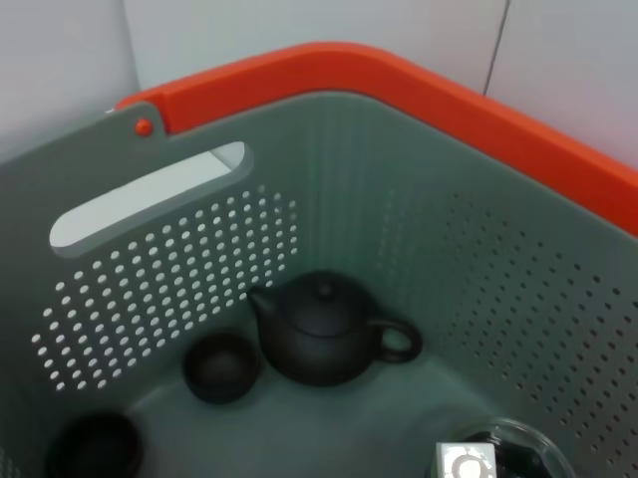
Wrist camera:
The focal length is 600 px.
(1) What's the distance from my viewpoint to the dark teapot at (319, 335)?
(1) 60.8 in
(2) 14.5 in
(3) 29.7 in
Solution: 2
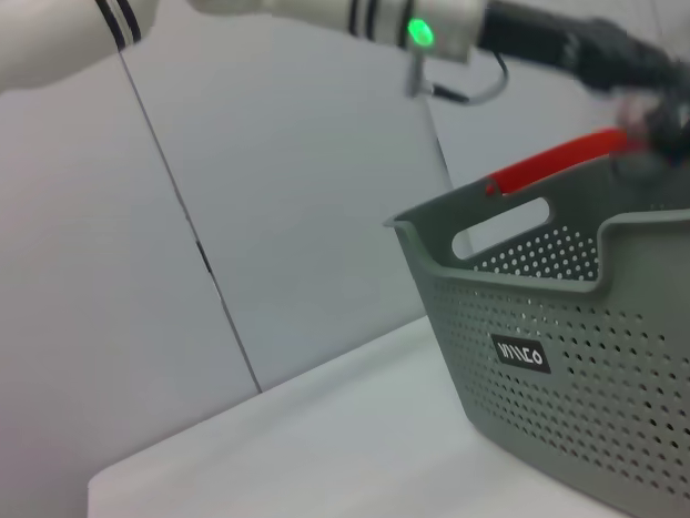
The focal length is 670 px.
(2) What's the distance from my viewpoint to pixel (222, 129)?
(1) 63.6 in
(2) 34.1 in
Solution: 2
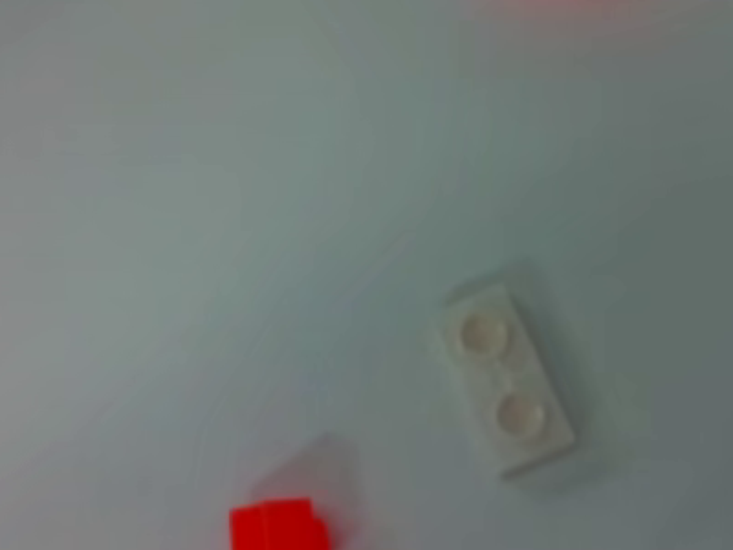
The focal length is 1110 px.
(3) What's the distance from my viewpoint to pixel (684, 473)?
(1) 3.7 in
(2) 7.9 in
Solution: 2
